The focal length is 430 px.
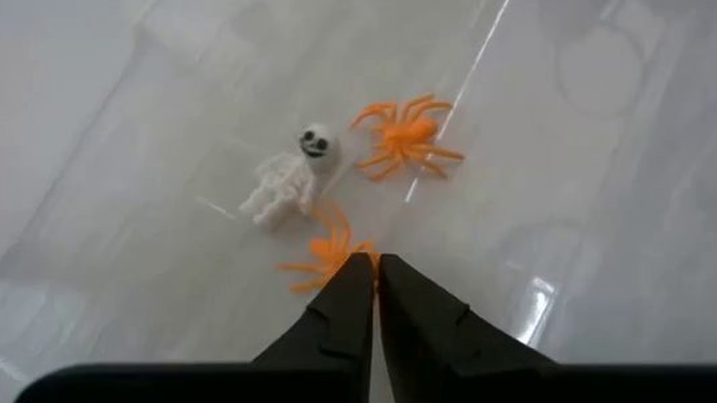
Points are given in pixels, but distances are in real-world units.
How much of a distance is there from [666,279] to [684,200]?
0.021m

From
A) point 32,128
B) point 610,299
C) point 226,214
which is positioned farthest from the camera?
point 32,128

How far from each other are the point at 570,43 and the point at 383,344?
0.104 metres

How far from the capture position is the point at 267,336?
118 millimetres

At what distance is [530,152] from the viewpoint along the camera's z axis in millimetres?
123

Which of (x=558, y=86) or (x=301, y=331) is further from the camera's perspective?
(x=558, y=86)

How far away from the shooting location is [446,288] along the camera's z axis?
0.115 meters

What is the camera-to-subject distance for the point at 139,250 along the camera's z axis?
0.432 feet

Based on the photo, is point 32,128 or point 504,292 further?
point 32,128

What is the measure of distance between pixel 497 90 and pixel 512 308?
6.3 centimetres

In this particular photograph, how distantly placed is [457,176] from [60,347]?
0.129 meters

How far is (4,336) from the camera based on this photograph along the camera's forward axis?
130 mm

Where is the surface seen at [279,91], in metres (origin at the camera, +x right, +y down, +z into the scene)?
(-0.026, -0.036, 0.141)

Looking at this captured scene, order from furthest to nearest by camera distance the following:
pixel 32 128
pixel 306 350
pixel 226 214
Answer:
pixel 32 128 → pixel 226 214 → pixel 306 350

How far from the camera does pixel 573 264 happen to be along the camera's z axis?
0.113m

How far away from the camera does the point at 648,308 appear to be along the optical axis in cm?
10.7

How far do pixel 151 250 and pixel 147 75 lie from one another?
6.6 centimetres

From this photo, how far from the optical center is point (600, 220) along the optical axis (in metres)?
0.115

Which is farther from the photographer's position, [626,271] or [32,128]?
[32,128]

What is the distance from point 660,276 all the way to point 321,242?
86 millimetres

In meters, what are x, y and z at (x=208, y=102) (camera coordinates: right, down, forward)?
(-0.051, -0.034, 0.144)

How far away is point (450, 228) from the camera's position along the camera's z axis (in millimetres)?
120

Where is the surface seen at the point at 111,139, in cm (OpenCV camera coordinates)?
(-8.6, -2.2, 14.6)
